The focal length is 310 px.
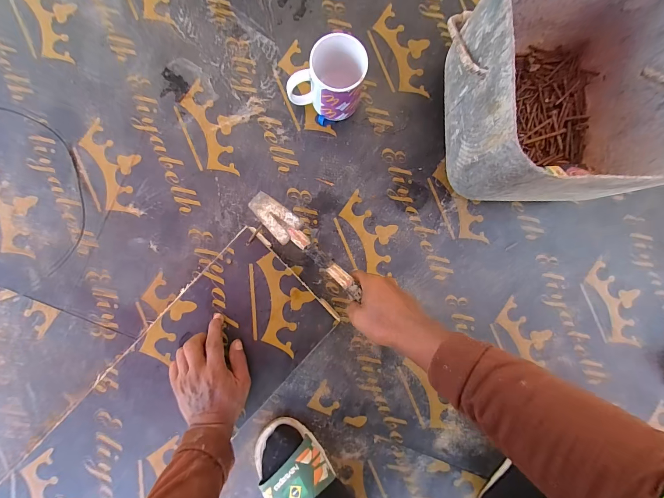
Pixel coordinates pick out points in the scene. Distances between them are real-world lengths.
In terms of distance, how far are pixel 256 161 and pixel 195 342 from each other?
30.1 centimetres

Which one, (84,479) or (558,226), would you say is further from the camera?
(558,226)

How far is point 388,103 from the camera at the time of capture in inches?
21.14

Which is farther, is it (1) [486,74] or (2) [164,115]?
(2) [164,115]

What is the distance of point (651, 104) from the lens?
44.0 cm

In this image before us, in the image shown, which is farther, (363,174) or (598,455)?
(363,174)

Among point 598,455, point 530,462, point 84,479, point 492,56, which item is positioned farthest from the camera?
point 84,479

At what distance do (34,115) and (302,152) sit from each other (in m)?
0.447

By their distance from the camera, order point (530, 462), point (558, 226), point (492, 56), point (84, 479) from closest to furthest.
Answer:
point (530, 462), point (492, 56), point (84, 479), point (558, 226)

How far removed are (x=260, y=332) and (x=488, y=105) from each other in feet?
1.428

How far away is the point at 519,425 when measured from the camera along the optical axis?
26.6 cm

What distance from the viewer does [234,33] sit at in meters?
0.528

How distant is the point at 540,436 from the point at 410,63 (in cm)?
57.0

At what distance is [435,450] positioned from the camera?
52.1cm

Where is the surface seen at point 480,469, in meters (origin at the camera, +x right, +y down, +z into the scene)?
(0.256, 0.378, 0.526)

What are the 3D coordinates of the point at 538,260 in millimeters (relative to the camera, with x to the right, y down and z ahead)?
(369, 20, 546)

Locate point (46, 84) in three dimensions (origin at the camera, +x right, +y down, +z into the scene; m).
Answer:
(-0.476, -0.274, 0.510)

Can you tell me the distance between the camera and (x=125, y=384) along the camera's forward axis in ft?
1.480

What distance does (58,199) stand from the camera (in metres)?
0.504

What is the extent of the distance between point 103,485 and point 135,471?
0.053 metres

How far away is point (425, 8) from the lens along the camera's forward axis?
55.2 centimetres

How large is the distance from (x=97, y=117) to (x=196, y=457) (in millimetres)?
543

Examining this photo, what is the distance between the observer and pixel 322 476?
469mm
